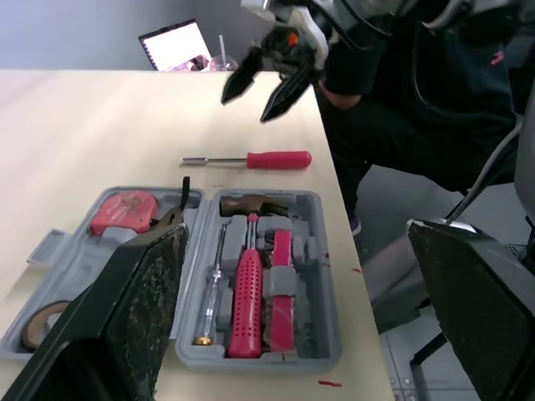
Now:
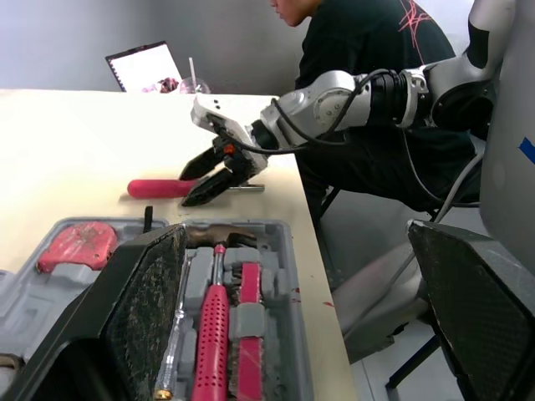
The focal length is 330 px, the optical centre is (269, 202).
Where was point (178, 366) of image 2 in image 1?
[217, 318]
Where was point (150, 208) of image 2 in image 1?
[187, 178]
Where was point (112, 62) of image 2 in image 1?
[145, 41]
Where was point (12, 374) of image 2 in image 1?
hidden
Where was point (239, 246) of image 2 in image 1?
[271, 215]
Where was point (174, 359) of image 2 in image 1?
[213, 312]
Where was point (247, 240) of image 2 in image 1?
[278, 209]
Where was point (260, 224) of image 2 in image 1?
[291, 195]
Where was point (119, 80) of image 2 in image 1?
[152, 59]
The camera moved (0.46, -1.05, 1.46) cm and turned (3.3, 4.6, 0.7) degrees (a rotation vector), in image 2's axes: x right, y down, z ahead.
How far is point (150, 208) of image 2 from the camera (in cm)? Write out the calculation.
Match in image 1: (187, 178)
Lens distortion: small
Corrected for the turn = (187, 178) rotated by (-3.3, -4.6, -0.7) degrees = (158, 198)
Parallax in y = 198 − 208 = -10 px
Pixels from centre = 198 − 202 = -4 px
Depth = (focal length × move down − pixels from centre × move ahead) ÷ parallax = (330 × (-1.05) − (-4) × 1.46) ÷ (-10) = (-346.5 − (-5.84)) ÷ (-10) = -340.66 ÷ (-10) = 34.1 cm
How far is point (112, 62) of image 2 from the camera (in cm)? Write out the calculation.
Match in image 1: (145, 41)
Lens distortion: small
Corrected for the turn = (145, 41) rotated by (-3.3, -4.6, -0.7) degrees = (116, 61)
Parallax in x = 116 − 112 = 4 px, too small to triangulate
Depth by eye ≈ 92.7 cm
